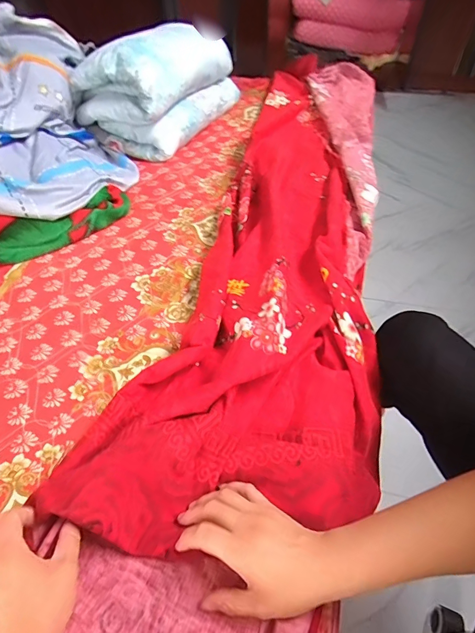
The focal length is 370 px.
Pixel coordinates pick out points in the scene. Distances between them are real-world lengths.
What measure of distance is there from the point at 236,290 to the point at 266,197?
25.4 centimetres

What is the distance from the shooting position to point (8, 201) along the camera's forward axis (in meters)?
0.672

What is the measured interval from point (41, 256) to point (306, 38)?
2.214 m

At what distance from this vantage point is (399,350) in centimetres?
61.7

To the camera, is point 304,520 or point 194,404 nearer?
point 304,520

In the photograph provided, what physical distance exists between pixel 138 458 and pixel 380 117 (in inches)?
84.45

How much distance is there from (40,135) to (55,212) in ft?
0.861

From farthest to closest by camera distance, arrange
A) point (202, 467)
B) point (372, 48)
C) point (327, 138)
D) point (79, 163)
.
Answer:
point (372, 48)
point (327, 138)
point (79, 163)
point (202, 467)

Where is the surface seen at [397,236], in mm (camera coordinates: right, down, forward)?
(632, -316, 1455)

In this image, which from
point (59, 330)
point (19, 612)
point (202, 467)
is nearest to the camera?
point (19, 612)

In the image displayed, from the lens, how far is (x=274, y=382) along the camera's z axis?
48.2 cm

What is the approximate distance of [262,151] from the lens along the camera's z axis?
831 millimetres

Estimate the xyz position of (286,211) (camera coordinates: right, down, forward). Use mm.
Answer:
(96, -207, 724)

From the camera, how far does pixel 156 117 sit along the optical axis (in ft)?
2.717

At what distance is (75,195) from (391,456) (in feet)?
2.791

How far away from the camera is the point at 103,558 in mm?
380

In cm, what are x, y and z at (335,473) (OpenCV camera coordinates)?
(11.0, 17.7, 41.5)

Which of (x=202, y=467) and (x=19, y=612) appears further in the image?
(x=202, y=467)

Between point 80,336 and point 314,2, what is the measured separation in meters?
2.021

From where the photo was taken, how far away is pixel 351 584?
0.325 m

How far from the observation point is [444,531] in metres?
0.330

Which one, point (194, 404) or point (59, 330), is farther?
point (59, 330)

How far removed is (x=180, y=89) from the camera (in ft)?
2.820
